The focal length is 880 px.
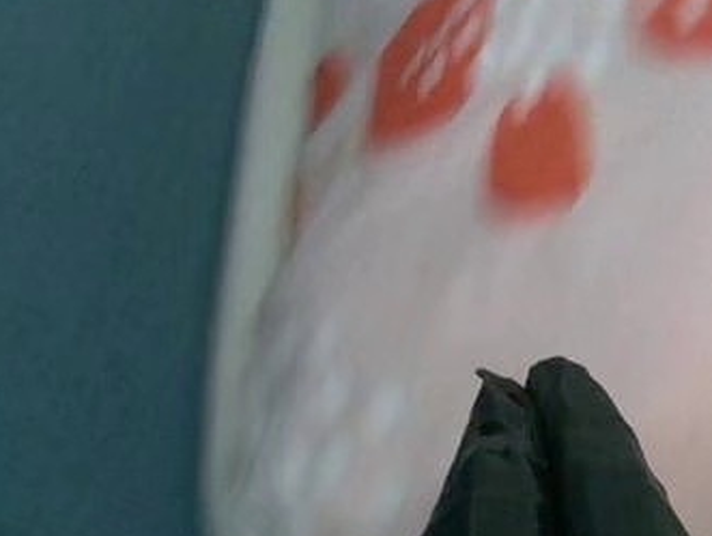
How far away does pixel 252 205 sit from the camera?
0.564 metres

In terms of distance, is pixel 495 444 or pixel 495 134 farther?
pixel 495 134

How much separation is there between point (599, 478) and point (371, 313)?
230 millimetres

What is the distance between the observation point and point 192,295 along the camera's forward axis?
54.3cm

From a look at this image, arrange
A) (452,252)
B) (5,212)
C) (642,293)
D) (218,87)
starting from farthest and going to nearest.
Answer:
(218,87), (5,212), (452,252), (642,293)

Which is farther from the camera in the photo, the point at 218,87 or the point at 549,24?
the point at 218,87

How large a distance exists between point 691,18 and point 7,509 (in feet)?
1.114

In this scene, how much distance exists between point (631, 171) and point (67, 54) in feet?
1.020

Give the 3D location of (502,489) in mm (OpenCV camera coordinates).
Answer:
(13, 20, 76)

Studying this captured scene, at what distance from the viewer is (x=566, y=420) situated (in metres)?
0.084

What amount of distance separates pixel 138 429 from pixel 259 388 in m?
0.153

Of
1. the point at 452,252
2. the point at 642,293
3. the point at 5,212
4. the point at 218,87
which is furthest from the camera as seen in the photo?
the point at 218,87

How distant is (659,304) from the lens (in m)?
0.249

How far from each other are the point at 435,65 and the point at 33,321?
0.217 m

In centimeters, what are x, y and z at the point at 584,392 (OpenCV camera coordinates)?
(2.4, 1.3, 8.9)

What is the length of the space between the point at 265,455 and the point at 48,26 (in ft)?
0.840

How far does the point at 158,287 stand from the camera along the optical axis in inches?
20.14

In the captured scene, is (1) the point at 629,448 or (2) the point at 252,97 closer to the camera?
(1) the point at 629,448

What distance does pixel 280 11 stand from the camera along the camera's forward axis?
0.668 m

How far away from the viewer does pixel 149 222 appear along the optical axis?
0.514m

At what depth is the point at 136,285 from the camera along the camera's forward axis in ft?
1.616

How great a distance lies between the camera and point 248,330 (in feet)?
1.685

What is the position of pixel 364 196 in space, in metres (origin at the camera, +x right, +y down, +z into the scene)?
(0.004, -0.026, 0.340)
